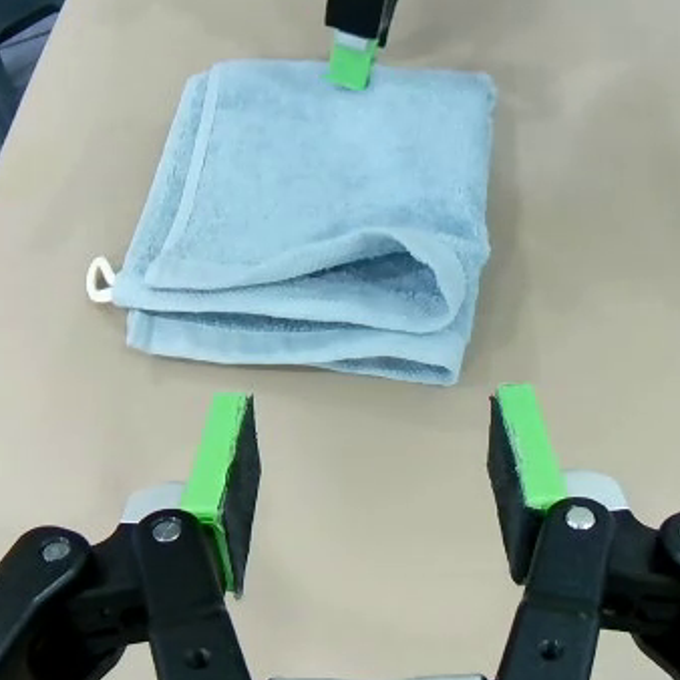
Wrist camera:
width of the towel at (308, 234):
0.185 m
the towel at (308, 234) depth value:
0.379 m
